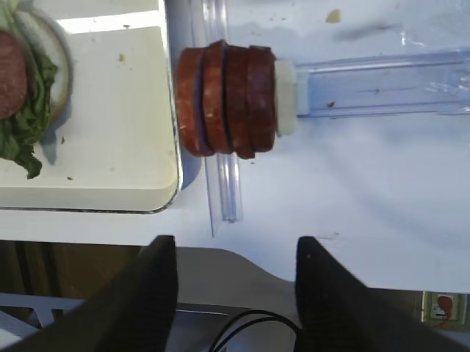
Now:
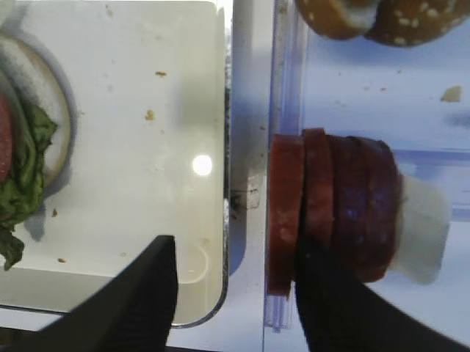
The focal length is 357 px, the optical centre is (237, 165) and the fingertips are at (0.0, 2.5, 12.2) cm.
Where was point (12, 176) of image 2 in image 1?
[28, 105]
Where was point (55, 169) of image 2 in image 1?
[58, 102]
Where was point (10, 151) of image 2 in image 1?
[26, 84]
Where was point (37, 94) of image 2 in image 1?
[43, 46]
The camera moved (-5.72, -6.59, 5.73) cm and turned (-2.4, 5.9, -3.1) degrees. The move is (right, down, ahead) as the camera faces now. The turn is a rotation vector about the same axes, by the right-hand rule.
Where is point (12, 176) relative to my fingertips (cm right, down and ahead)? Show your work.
Same point in image 1: (28, 105)
Lens distortion: small
Corrected for the turn = (28, 105) rotated by (2.4, -5.9, 3.1) degrees = (-23, 72)
Parallax in y = 72 − 176 = -104 px
Pixels from centre = 72 − 165 = -93 px
Depth = (focal length × move down − pixels from centre × move ahead) / parallax = (357 × (-6.59) − (-93) × 5.73) / (-104) = (-2352.63 − (-532.89)) / (-104) = -1819.74 / (-104) = 17.5 cm
Right of the camera = (x − centre x) × depth / focal length = (12 − 237) × 17.5 / 357 = -11.0 cm
Down from the camera = (y − centre y) × depth / focal length = (176 − 165) × 17.5 / 357 = 0.5 cm
From the fingertips = (right, down, depth) − fingertips = (-11.0, 0.5, 17.5) − (0.0, 2.5, 12.2) = (-11.0, -2.0, 5.3) cm
Between the fingers? no
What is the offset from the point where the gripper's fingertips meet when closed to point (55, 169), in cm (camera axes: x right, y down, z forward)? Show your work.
Same point in image 1: (58, 102)
Lens distortion: small
Corrected for the turn = (58, 102) rotated by (2.4, -5.9, 3.1) degrees = (12, 71)
Parallax in y = 71 − 169 = -98 px
Pixels from centre = 71 − 165 = -94 px
Depth = (focal length × move down − pixels from centre × move ahead) / parallax = (357 × (-6.59) − (-94) × 5.73) / (-98) = (-2352.63 − (-538.62)) / (-98) = -1814.01 / (-98) = 18.5 cm
Right of the camera = (x − centre x) × depth / focal length = (55 − 237) × 18.5 / 357 = -9.4 cm
Down from the camera = (y − centre y) × depth / focal length = (169 − 165) × 18.5 / 357 = 0.2 cm
From the fingertips = (right, down, depth) − fingertips = (-9.4, 0.2, 18.5) − (0.0, 2.5, 12.2) = (-9.4, -2.3, 6.3) cm
Between the fingers? no
